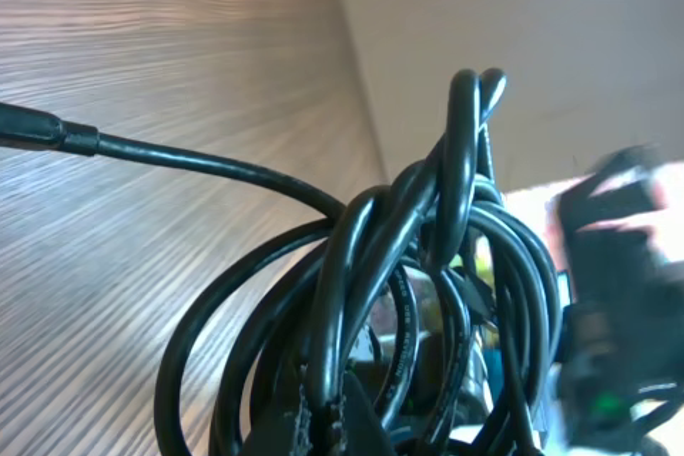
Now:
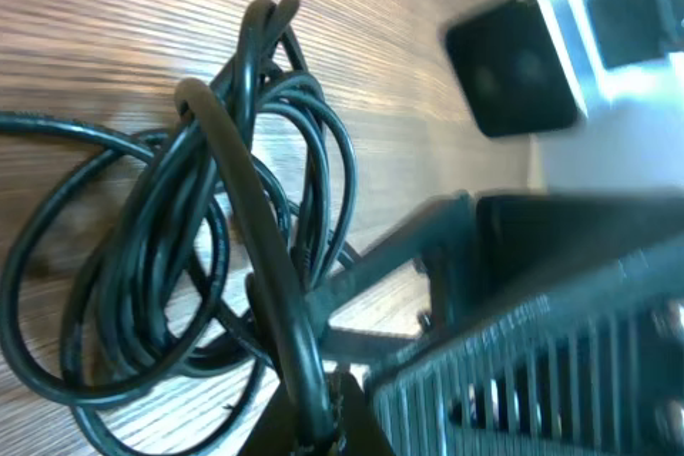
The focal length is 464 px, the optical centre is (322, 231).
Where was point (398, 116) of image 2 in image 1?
[137, 31]
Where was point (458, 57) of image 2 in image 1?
moved
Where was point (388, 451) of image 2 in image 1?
on the gripper
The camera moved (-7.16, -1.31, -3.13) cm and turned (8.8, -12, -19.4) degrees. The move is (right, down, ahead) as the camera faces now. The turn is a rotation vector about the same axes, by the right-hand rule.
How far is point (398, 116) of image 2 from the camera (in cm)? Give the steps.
Same point in image 1: (137, 31)
Lens distortion: small
With the camera's turn undone = (137, 31) rotated by (-8.8, 12, 19.4) degrees = (305, 87)
Disparity in x = 305 − 398 = -93 px
Pixels from centre = 305 − 322 = -17 px
Depth = (focal length × move right − pixels from centre × move ahead) / disparity = (464 × (-7.16) − (-17) × (-3.13)) / (-93) = (-3322.24 − 53.21) / (-93) = -3375.45 / (-93) = 36.3 cm
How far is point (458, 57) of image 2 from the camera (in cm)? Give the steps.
Same point in image 1: it moved, so can't triangulate
Estimated depth ≈ 15.0 cm
